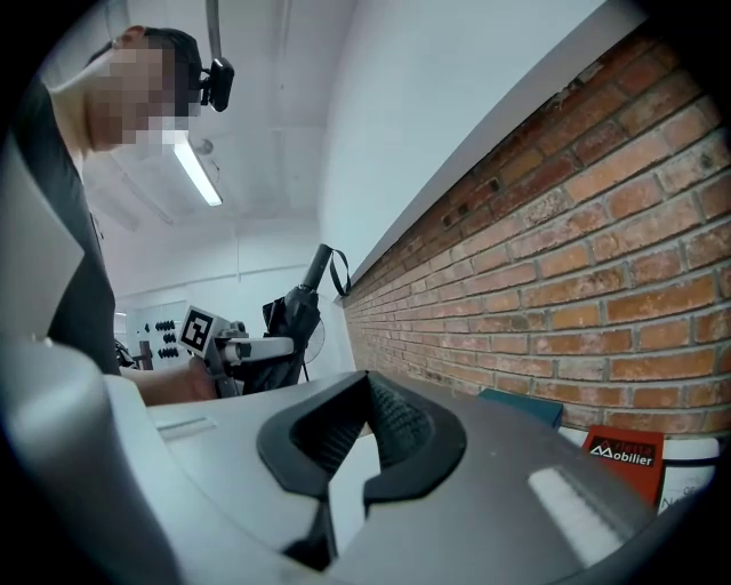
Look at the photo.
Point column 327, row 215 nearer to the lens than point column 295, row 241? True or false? true
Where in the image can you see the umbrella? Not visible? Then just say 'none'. column 296, row 318
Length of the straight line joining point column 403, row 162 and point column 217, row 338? 24.7 inches
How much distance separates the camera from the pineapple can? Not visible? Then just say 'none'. none
